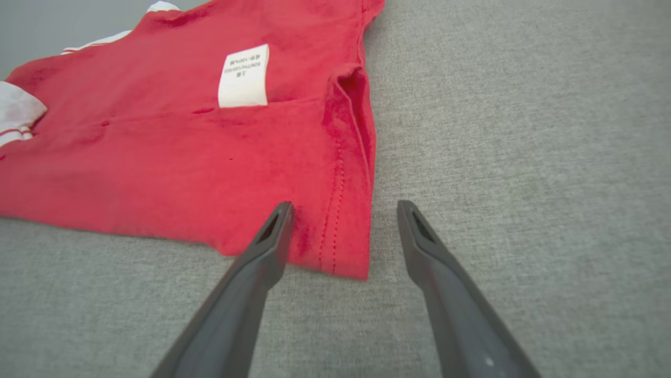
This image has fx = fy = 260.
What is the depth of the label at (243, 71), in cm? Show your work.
Physical size: about 3.1 cm
Edge pixels: (242, 106), (244, 50)
Size in the image = sqrt((244 - 242)^2 + (106 - 50)^2) = 56 px
Depth = focal length * physical size / size in the image = 260 * 3.1 / 56 = 14.4 cm
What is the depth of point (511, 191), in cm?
10.3
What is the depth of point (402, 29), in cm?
17.9
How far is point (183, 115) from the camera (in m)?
0.158
